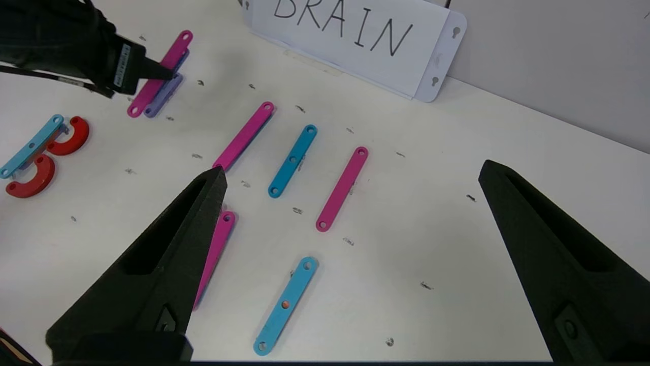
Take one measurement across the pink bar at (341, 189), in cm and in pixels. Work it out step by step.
Actual span ≈ 12.9 cm
Opposite edges: (320, 230), (364, 147)
Span in pixels = √((364 - 320)² + (230 - 147)²) = 94 px
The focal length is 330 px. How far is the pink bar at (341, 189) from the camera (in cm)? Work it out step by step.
Depth = focal length × actual span / span in pixels = 330 × 12.9 / 94 = 45.3 cm
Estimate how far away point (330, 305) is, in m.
0.385
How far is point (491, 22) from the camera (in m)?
0.389
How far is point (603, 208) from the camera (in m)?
0.403
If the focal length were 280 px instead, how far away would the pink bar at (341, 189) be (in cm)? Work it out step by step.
Depth = focal length × actual span / span in pixels = 280 × 12.9 / 94 = 38.4 cm
